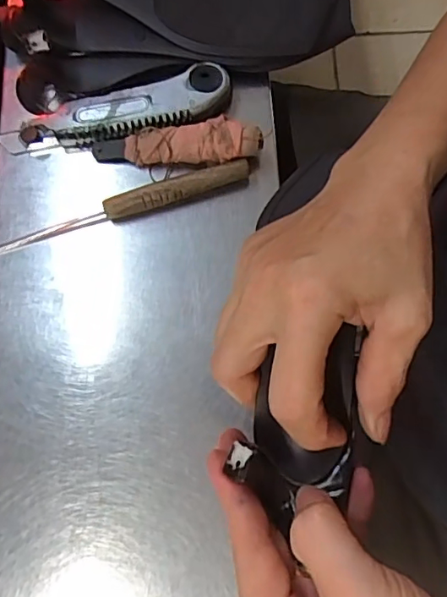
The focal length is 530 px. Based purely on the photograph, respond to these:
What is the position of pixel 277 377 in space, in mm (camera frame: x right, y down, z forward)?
(22, 31, 217)

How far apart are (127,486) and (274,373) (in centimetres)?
15.9

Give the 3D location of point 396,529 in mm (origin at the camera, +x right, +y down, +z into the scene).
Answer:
(130, 170, 411)

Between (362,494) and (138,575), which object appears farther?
(138,575)

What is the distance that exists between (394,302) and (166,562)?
0.207 m

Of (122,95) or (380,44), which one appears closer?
(122,95)

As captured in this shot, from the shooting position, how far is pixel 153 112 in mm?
362

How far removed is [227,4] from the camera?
36.6 cm

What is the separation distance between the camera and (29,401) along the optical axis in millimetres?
347

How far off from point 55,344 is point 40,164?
0.129 m

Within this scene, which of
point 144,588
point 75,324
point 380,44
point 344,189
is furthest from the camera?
point 380,44

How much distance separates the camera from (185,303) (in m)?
0.354

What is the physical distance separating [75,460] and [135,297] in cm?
10.3

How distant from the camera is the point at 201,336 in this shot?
350 millimetres

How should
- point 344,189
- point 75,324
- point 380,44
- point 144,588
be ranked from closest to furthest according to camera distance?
point 344,189, point 144,588, point 75,324, point 380,44

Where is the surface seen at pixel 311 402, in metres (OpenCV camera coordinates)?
(0.035, 0.040, 0.213)

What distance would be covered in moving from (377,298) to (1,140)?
29.7 cm

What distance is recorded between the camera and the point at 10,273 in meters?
0.363

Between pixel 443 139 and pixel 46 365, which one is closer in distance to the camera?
pixel 443 139

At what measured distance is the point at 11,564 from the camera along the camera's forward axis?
33.1cm

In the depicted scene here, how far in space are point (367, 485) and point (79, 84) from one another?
0.328m

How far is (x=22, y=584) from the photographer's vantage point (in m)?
0.329

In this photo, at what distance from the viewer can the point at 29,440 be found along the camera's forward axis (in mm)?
343
